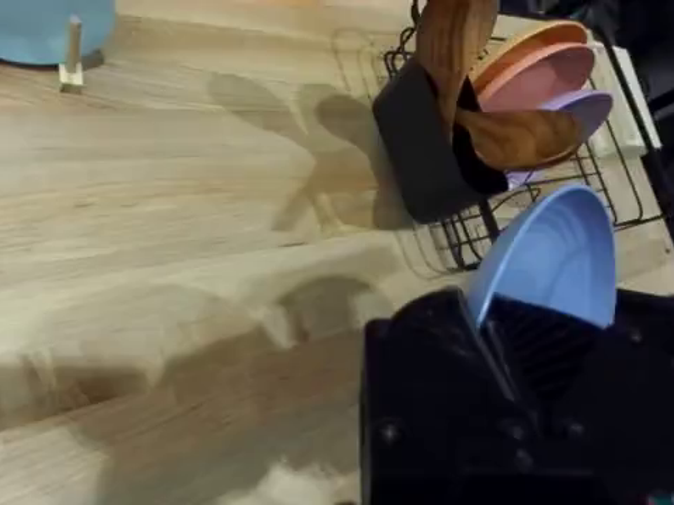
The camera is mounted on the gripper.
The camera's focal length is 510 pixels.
* **the surface at (577, 167) or the surface at (316, 275) farther away:** the surface at (577, 167)
* **lens-to-surface at (624, 103) distance:** 81.9cm
* **distance from camera to the surface at (633, 135):** 80.8cm
* **camera-to-surface at (61, 479) distance:** 34.2cm
* **viewer distance to the surface at (266, 115):** 50.9cm
* **the surface at (37, 215) distance from viewpoint:** 38.0cm
* **the surface at (633, 135) ↔ the surface at (61, 479) distance:** 87.5cm
